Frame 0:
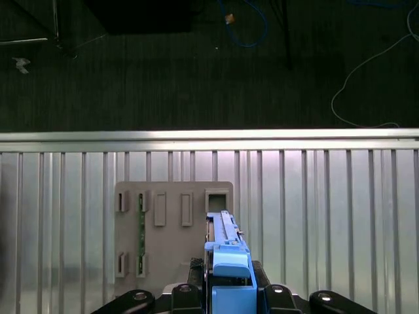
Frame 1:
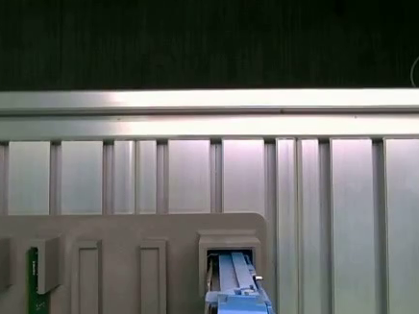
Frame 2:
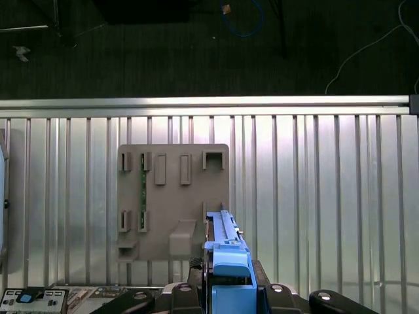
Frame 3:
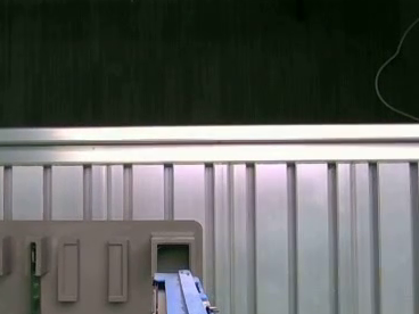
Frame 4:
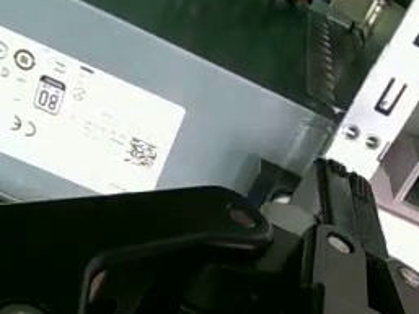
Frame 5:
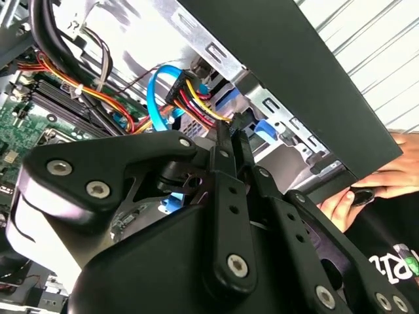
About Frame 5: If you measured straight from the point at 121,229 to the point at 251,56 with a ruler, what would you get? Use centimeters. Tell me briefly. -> Around 43.6 centimetres.
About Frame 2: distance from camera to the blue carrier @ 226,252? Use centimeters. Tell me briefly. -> About 12.9 centimetres.
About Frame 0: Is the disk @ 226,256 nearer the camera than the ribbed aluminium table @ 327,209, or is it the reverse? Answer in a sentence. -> It looks like the disk is nearer.
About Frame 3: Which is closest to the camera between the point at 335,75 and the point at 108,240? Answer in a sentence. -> The point at 108,240 is in front.
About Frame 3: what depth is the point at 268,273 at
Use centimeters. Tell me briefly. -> Around 44.0 centimetres.
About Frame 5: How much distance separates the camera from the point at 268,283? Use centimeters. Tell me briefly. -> About 7.3 centimetres.
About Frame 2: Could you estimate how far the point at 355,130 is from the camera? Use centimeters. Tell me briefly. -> Maybe 49.4 centimetres.
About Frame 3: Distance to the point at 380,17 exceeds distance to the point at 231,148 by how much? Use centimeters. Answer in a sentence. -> I'd say 91.1 centimetres.
